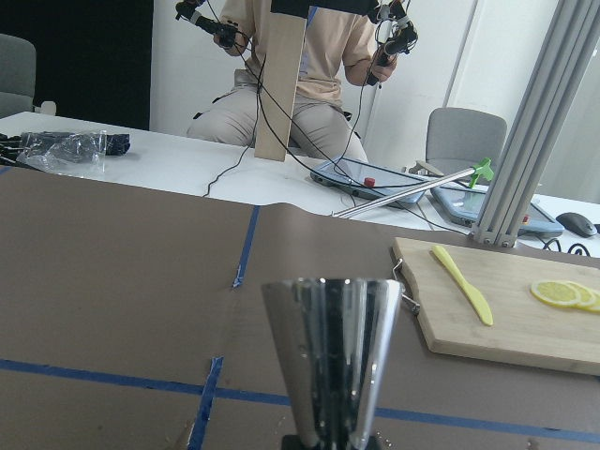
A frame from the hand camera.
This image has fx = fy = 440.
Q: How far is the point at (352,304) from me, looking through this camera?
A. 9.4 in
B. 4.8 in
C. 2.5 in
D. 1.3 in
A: B. 4.8 in
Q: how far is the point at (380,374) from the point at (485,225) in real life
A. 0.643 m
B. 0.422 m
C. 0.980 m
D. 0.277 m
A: A. 0.643 m
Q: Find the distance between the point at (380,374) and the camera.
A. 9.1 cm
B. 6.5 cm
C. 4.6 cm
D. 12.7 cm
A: D. 12.7 cm
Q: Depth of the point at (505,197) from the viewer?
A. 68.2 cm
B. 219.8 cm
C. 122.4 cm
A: A. 68.2 cm
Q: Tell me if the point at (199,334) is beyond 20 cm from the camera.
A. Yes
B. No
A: A. Yes
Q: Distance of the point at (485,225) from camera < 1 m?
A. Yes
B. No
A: A. Yes
